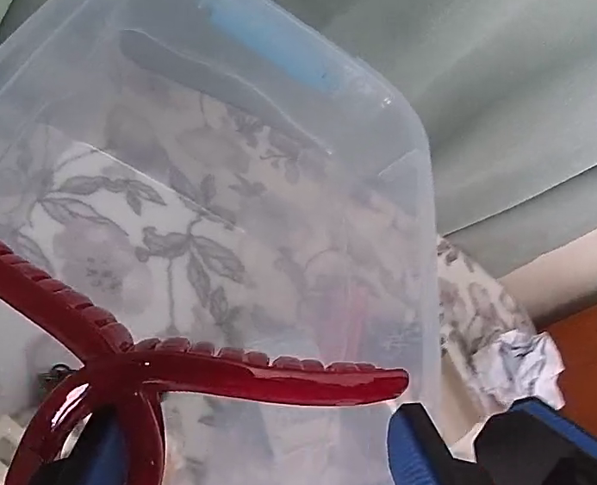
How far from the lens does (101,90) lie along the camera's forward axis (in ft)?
1.018

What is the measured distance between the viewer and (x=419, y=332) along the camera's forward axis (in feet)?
0.738

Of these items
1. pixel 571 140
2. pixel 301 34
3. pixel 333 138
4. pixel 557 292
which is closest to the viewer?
pixel 301 34

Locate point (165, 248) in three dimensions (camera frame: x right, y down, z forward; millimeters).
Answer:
(-88, 4, 346)

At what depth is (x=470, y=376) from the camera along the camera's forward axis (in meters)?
0.498

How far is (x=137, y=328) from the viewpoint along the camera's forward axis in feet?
0.996

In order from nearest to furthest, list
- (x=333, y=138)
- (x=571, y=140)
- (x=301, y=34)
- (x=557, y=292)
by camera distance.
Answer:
(x=301, y=34), (x=333, y=138), (x=571, y=140), (x=557, y=292)

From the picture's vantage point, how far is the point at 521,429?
169 millimetres

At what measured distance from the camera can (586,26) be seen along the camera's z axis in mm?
345

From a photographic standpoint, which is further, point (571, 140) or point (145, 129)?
point (571, 140)

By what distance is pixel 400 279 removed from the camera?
0.820 ft

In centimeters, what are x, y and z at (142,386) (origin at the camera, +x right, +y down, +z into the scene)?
(-3.1, 2.9, 10.0)

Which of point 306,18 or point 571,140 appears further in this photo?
point 571,140

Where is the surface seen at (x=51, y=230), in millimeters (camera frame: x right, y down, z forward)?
(-149, -9, 296)

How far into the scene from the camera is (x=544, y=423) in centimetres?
16.4

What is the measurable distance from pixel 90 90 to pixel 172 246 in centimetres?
11.8

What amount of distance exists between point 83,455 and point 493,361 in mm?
522

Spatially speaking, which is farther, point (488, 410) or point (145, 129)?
point (488, 410)

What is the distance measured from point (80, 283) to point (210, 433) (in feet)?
0.390

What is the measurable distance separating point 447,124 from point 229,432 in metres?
0.324

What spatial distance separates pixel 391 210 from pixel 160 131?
168 millimetres

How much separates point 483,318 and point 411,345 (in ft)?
1.253

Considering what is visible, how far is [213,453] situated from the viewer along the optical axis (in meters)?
0.293
